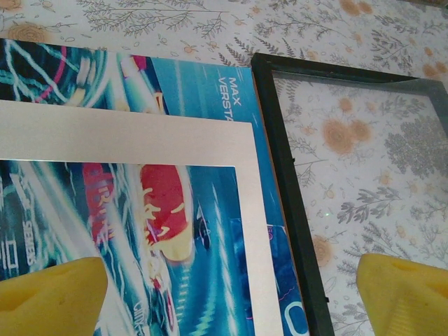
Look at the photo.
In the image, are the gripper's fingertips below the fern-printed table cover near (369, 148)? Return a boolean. True.
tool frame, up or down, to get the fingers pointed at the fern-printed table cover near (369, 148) Down.
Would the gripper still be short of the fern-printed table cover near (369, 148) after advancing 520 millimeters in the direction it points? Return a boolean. False
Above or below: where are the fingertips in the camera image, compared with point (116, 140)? Below.
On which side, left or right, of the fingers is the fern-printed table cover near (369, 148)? Right.
